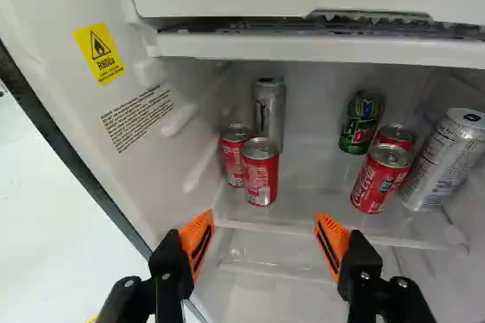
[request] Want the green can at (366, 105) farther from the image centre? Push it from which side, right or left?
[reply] left
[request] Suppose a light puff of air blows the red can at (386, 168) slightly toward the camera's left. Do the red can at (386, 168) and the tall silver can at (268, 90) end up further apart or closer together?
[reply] closer together
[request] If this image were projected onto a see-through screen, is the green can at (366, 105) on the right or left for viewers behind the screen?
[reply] left
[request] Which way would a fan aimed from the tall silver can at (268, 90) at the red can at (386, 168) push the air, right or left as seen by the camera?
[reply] right
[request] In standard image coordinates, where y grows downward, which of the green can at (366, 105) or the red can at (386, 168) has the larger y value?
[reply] the red can
